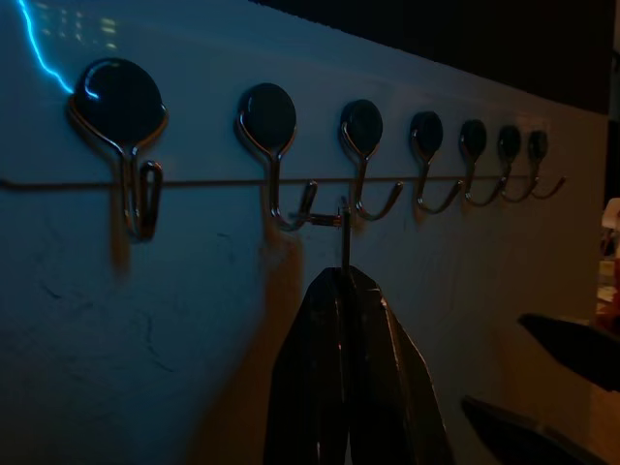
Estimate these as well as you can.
the point at [257, 166] distance from lens (millimeters): 122
the hook seen at [276, 161] depth estimate (millimeters): 124
